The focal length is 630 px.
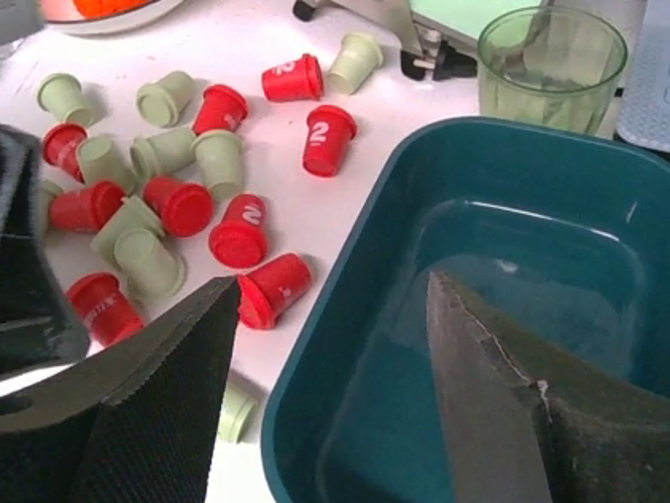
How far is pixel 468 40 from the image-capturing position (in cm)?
43.2

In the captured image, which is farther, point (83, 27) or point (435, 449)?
point (83, 27)

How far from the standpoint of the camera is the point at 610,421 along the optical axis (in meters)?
0.064

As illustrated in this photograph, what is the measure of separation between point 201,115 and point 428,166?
0.178 meters

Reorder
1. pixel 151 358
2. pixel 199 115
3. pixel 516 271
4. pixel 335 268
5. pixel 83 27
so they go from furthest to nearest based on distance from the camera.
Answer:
pixel 83 27, pixel 199 115, pixel 516 271, pixel 335 268, pixel 151 358

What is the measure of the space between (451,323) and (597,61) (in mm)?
321

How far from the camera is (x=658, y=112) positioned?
369 millimetres

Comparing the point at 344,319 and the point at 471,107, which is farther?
the point at 471,107

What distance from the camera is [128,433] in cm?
7.8

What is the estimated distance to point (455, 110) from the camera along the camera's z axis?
0.460 m

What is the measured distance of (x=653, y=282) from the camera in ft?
1.121

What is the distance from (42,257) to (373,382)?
17.7cm

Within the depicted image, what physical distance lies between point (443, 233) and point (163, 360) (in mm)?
312

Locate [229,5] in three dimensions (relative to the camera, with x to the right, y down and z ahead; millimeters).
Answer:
(-100, -233, 579)

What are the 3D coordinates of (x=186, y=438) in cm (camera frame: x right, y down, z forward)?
(-2.5, 3.1, 10.7)

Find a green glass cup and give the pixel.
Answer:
[551,67]

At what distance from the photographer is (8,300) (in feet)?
0.837

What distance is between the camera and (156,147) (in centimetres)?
43.1

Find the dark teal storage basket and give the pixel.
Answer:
(519, 309)
